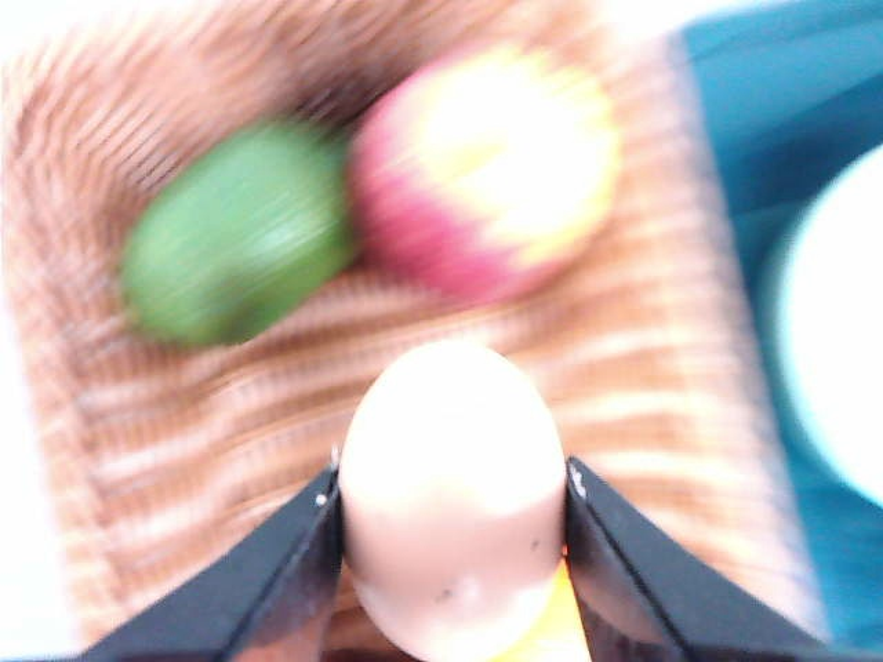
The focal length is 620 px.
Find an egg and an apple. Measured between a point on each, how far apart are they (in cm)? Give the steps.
Egg: at (451, 458), depth ≈ 9.7 cm
Apple: at (486, 159), depth ≈ 17.6 cm
Gap across the image ≈ 6.9 cm
Depth gap = 17.6 - 9.7 = 7.9 cm
Total distance = √(gap across the image² + depth gap²) = √(6.9² + 7.9²) = 10.5 cm
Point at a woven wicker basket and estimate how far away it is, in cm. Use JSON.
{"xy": [175, 447], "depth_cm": 22.0}
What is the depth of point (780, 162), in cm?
26.6
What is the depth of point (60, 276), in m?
0.194
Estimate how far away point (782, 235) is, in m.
0.264
